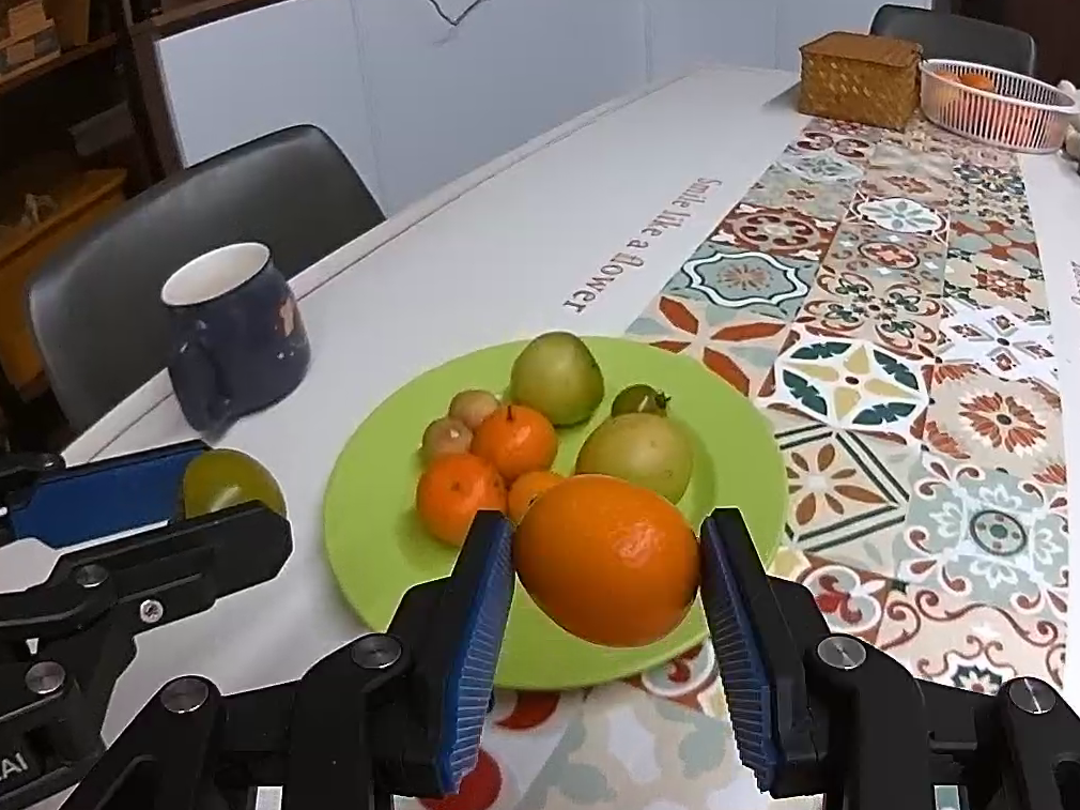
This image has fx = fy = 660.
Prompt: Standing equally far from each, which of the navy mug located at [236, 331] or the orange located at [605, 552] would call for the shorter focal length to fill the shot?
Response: the navy mug

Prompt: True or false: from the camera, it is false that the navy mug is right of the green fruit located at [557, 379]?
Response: true

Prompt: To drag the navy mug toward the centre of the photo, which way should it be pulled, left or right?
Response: right

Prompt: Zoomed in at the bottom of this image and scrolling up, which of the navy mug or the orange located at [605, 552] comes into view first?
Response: the orange

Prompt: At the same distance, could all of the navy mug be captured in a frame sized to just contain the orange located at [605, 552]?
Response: no

